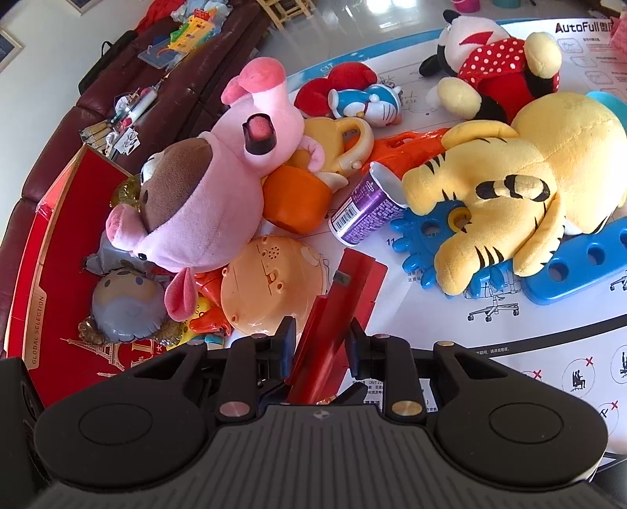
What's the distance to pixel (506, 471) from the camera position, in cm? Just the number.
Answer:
3.3
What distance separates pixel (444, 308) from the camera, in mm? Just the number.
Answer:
213
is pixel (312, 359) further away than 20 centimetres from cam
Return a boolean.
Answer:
false
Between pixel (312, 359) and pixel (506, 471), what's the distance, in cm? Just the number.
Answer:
10.2
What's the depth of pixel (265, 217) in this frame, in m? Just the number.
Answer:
0.273
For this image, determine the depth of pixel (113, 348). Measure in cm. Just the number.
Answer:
29.0
